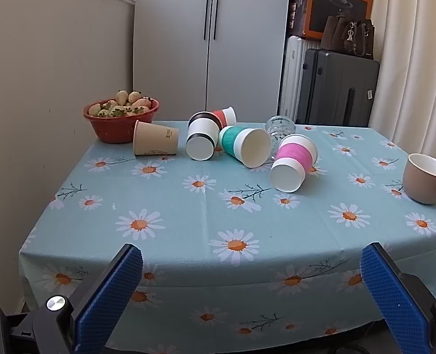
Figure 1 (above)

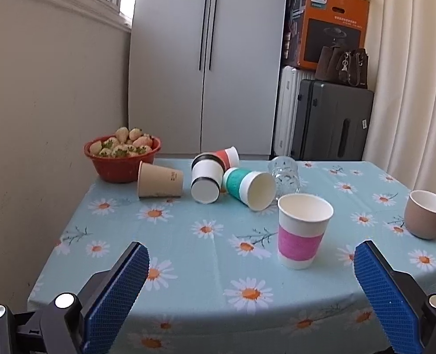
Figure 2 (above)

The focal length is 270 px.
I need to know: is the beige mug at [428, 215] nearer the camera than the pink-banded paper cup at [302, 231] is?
No.

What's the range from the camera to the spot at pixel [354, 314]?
~32.0 cm.

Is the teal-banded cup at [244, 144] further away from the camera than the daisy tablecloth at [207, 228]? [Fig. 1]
Yes.

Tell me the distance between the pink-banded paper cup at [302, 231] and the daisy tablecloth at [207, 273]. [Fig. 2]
~13.7 cm.

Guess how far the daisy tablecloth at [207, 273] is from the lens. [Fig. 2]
~35.1 cm.

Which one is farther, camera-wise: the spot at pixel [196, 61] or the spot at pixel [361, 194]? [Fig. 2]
The spot at pixel [196, 61].

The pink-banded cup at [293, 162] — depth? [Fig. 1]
~41.5 cm.

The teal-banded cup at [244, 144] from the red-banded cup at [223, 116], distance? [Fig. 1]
~14.0 cm.

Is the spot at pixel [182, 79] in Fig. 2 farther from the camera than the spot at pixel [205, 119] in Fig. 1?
Yes.

